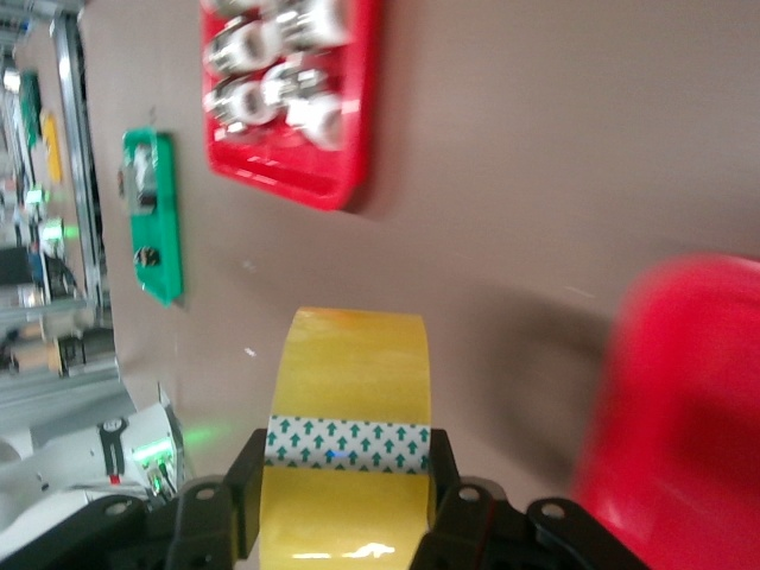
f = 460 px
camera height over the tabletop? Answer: 248 mm
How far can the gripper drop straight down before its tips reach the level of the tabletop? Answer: 163 mm
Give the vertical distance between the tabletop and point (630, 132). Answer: 0 mm
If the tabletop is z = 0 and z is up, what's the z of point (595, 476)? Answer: 31 mm
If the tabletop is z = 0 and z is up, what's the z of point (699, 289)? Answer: 28 mm
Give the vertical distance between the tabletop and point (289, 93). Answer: 44 mm
